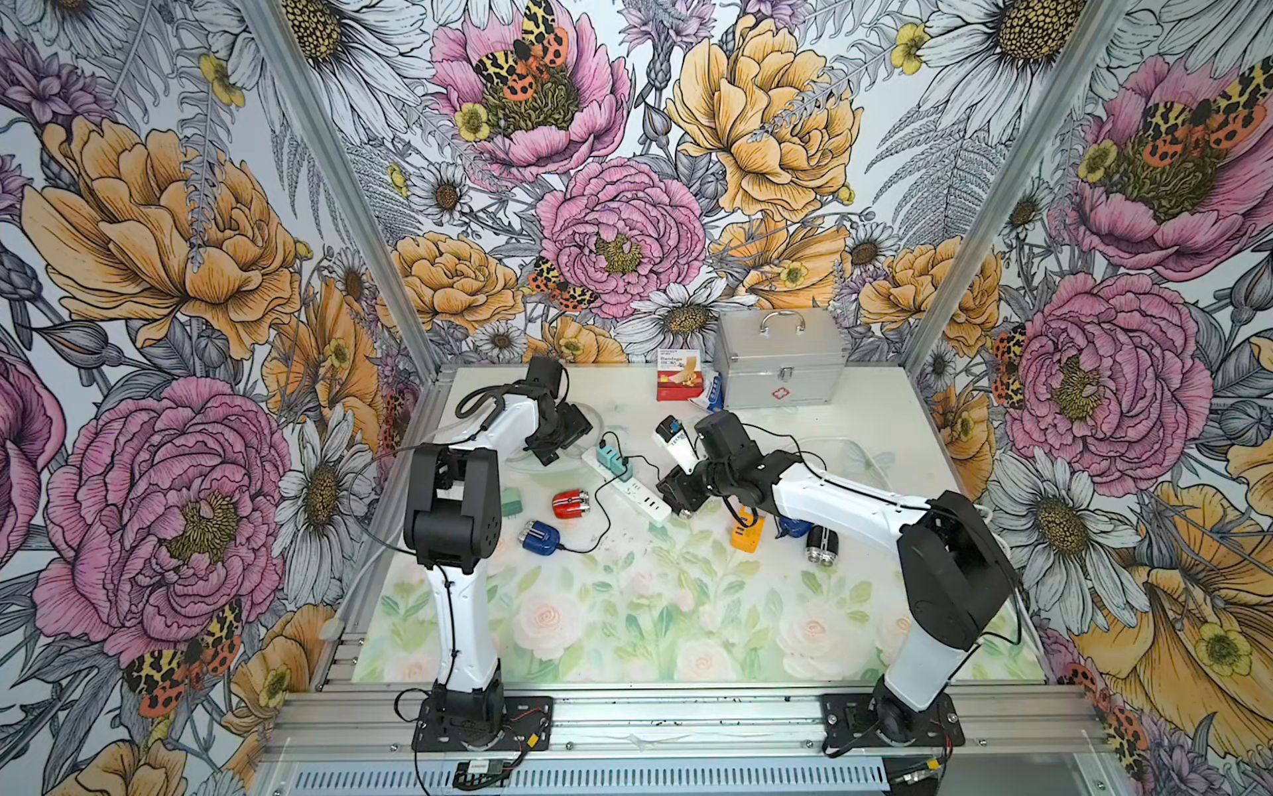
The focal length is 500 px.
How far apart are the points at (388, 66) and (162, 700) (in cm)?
91.2
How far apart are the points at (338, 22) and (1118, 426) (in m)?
1.282
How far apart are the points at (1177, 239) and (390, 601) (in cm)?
127.1
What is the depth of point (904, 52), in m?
0.778
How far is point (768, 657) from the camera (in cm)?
81.7
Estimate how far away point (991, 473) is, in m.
0.991
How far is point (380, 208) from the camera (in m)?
0.956
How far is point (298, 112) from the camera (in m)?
0.801
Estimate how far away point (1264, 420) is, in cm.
55.7
